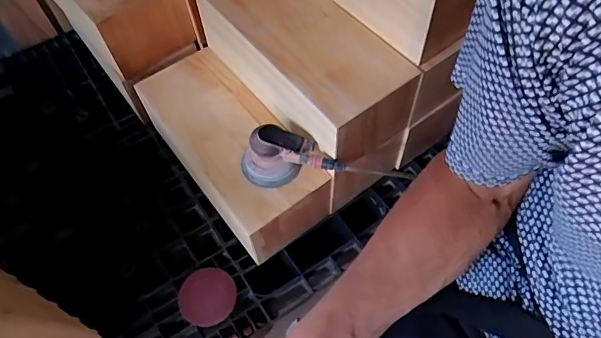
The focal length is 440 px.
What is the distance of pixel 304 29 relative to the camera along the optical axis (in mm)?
831

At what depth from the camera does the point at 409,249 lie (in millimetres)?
388

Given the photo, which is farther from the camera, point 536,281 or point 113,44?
point 113,44

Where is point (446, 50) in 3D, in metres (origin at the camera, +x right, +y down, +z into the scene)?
(0.263, -0.214, 0.800)

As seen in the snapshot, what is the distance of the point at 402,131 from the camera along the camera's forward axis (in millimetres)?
914

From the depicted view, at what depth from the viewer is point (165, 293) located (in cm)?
94.0

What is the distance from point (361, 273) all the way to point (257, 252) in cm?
52.0

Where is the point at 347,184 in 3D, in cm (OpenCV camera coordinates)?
(9.9, 3.2, 92.8)

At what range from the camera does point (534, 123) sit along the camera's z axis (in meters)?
0.268

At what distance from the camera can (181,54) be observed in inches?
41.62

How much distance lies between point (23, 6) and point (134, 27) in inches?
22.58

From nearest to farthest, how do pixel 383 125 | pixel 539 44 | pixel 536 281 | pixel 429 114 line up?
pixel 539 44, pixel 536 281, pixel 383 125, pixel 429 114

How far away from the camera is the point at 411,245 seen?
1.276 ft

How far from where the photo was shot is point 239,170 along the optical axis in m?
0.888

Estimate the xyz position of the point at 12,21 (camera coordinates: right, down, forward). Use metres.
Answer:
(-0.830, -0.423, 1.281)

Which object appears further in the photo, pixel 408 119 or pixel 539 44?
pixel 408 119

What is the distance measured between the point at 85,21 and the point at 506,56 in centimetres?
96.1

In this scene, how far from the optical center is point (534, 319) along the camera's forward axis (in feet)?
1.326

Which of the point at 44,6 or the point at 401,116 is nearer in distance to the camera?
the point at 401,116

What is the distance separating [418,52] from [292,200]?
345mm

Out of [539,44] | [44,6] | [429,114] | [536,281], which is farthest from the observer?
[44,6]

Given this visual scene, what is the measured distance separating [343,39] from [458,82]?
1.548ft

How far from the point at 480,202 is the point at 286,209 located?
470mm
